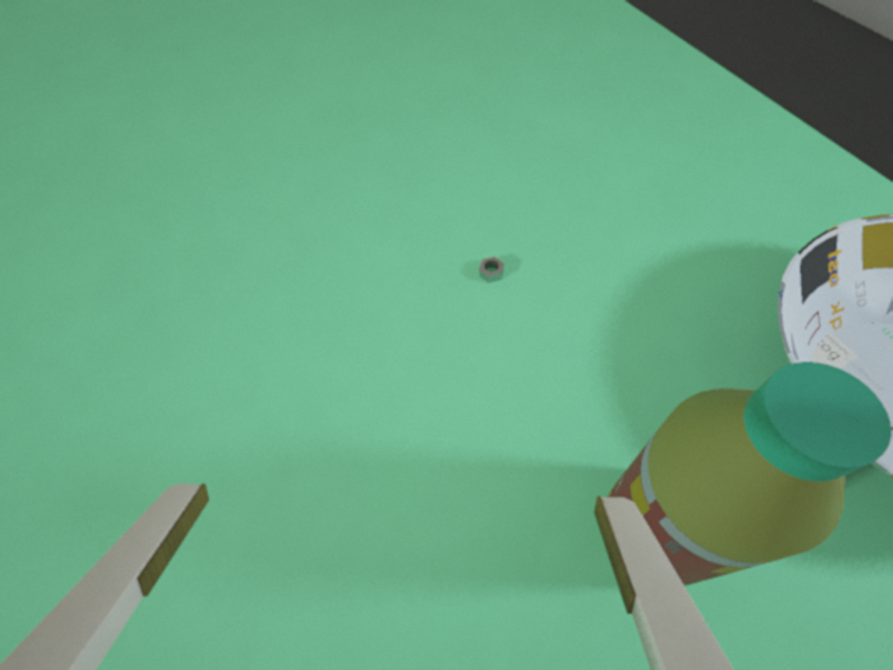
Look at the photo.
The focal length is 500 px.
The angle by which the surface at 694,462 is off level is 62 degrees.
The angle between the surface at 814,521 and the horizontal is 62 degrees.
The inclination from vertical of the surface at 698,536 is 0 degrees.
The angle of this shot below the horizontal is 58 degrees.
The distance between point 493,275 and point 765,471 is 23 cm.
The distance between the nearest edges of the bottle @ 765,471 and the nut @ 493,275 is 15 cm.
